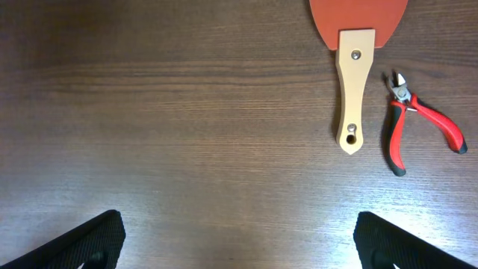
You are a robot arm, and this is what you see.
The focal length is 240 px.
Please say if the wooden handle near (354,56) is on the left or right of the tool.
Right.
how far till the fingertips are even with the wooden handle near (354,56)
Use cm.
19 centimetres.
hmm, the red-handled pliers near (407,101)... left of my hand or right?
Right.
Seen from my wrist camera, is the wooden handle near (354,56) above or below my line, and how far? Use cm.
Up 4 centimetres.
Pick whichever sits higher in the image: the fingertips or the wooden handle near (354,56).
The wooden handle near (354,56).
